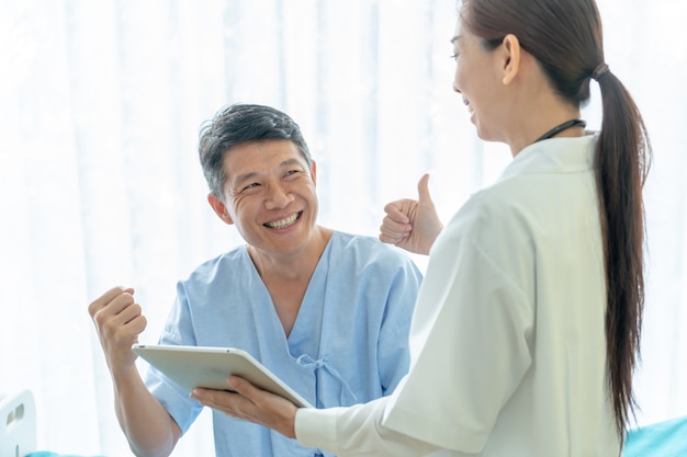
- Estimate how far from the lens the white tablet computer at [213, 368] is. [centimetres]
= 158
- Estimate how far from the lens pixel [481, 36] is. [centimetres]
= 139
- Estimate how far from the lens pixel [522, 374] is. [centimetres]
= 137
